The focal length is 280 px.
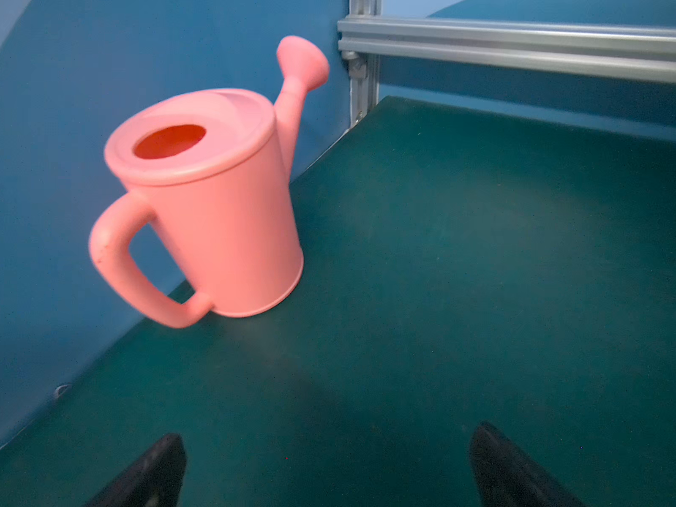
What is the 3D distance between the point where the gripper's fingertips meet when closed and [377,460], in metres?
0.083

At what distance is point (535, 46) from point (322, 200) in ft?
0.824

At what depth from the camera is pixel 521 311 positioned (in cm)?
20.7

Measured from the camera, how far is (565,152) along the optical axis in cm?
32.7

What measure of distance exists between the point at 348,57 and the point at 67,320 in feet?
1.354

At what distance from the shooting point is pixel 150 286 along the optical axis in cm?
15.8

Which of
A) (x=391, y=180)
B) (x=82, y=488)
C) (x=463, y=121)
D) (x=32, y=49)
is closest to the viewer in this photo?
(x=82, y=488)

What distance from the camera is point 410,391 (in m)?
0.173

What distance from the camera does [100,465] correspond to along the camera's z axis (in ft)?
0.493

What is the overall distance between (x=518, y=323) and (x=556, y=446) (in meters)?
0.071

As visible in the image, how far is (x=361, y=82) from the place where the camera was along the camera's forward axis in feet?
1.429

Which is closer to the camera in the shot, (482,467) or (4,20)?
(482,467)

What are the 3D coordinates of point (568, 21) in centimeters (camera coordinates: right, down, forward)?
(22.6, -21.3, 32.0)

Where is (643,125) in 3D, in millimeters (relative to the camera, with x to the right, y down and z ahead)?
(318, -124, 332)

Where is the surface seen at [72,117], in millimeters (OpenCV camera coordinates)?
(-176, -84, 186)

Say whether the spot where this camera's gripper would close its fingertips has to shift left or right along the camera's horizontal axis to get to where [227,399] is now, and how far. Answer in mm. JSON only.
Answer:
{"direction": "left", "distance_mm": 66}

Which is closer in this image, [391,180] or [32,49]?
[32,49]

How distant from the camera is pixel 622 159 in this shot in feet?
1.030

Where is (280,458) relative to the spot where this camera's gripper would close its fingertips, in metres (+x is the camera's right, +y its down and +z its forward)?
(-0.027, 0.050, 0.063)

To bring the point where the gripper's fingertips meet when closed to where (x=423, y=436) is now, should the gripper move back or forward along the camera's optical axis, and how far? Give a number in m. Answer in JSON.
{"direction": "forward", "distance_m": 0.068}

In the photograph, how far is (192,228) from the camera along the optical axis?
0.153 m

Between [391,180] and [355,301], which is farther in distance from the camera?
[391,180]

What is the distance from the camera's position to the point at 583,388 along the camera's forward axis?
0.172m

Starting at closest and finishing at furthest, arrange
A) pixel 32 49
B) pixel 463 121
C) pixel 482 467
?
1. pixel 482 467
2. pixel 32 49
3. pixel 463 121

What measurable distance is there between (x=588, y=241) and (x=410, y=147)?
0.191 meters

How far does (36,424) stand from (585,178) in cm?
48.7

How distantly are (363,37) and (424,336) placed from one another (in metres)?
0.360
